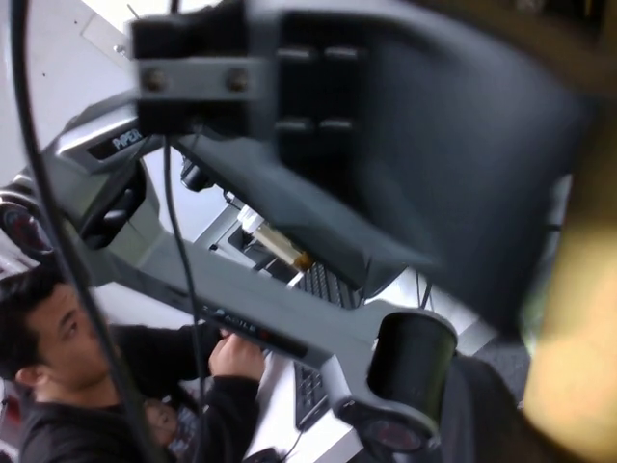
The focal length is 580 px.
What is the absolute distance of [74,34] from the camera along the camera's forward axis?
225.6cm

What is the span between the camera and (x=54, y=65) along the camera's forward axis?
232.5 cm

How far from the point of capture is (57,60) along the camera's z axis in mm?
2313

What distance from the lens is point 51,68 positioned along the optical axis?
91.79 inches

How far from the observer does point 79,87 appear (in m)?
2.356

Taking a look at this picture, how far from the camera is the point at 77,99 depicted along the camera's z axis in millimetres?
2381
